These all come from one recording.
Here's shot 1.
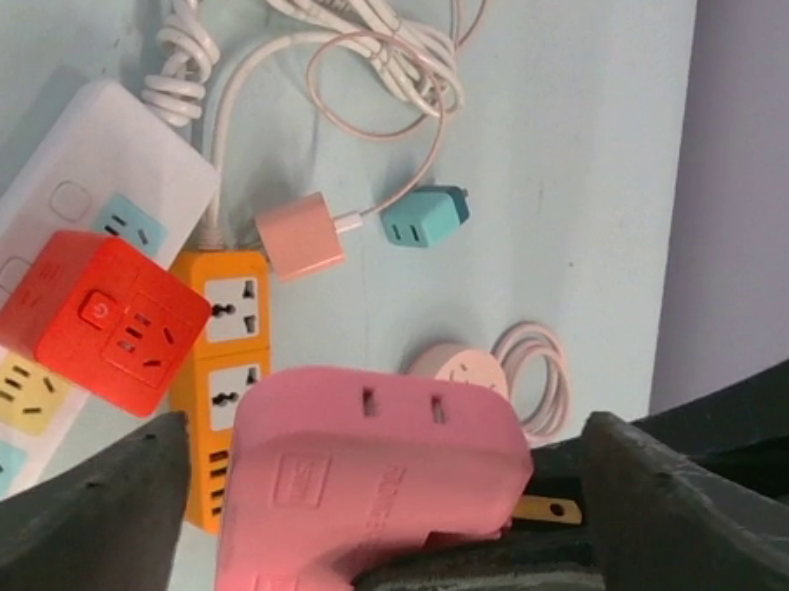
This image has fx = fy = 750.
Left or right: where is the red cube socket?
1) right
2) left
2) left
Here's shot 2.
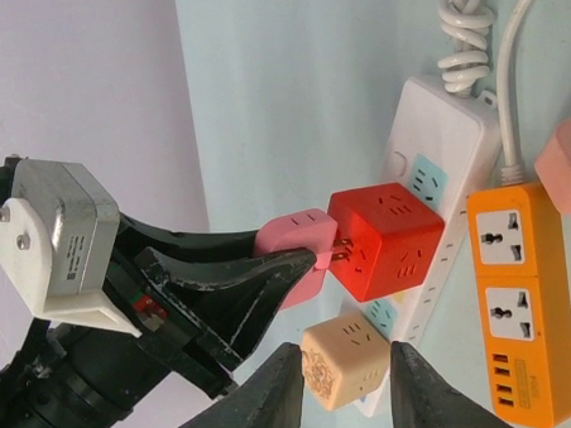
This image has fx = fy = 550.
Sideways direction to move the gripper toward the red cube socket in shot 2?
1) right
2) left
1) right
